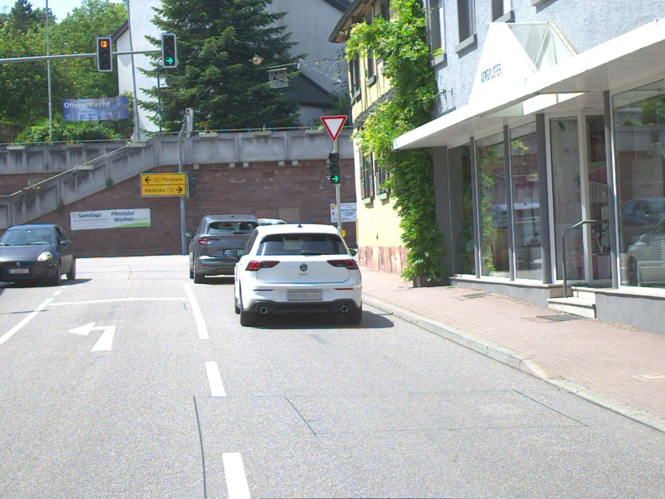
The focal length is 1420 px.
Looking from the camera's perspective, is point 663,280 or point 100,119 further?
point 100,119

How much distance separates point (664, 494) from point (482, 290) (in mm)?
16010

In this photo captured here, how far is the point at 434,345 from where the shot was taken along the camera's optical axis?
1722 centimetres

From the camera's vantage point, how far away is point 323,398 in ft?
40.4

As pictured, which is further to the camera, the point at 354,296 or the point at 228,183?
the point at 228,183

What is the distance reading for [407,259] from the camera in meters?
32.9

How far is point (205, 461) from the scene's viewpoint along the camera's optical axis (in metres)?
9.12

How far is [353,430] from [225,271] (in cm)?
2282

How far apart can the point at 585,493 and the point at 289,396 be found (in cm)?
476

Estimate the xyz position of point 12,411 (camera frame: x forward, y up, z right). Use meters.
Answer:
(11.83, -1.33, -2.65)

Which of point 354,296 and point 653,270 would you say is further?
point 354,296

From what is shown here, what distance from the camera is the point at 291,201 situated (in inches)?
2532

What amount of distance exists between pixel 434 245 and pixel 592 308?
8233 mm

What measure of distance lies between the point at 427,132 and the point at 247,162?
3987 cm

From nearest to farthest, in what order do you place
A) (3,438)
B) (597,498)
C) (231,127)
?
(597,498)
(3,438)
(231,127)

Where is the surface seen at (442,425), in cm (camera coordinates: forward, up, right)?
(1073, -131, 83)

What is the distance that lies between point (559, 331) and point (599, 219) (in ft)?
11.3

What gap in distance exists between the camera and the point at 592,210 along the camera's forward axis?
2049 centimetres

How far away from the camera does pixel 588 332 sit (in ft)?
54.5

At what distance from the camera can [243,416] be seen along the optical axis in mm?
11185

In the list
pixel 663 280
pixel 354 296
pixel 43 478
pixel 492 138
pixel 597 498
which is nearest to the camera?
pixel 597 498

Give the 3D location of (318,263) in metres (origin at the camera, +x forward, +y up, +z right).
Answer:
(19.67, -0.20, -0.20)

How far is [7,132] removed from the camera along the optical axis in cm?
7991
